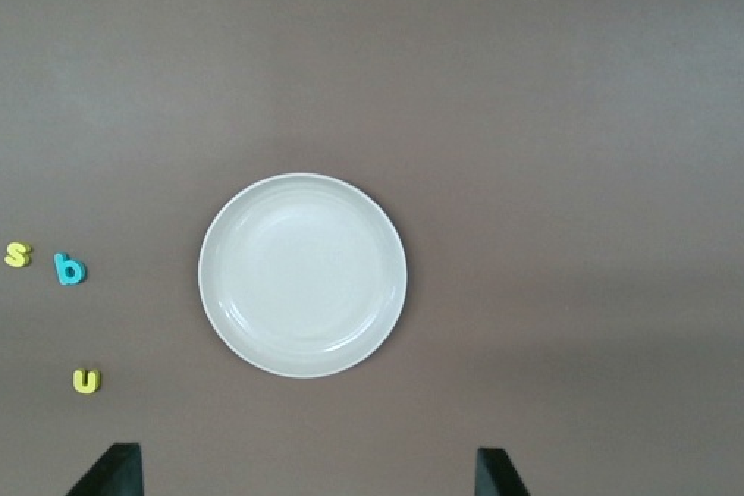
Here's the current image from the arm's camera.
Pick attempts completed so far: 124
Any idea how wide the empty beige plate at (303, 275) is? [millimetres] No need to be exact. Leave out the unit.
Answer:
201
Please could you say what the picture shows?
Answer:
The picture shows an empty pale plate and three small colourful letters on a brownish-grey surface, with dark gripper tips at the bottom edge.
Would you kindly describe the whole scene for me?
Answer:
An empty, round, whitish plate rests on a plain brownish-grey surface. To its left are three small letters: a yellow s, a blue b and a yellow u. Two dark gripper fingers show at the bottom edge of the view.
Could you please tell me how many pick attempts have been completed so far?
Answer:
124 pick attempts.
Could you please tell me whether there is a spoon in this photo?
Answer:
No, there is no spoon in the photo.
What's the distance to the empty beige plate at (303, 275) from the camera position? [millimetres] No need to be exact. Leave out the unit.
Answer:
559
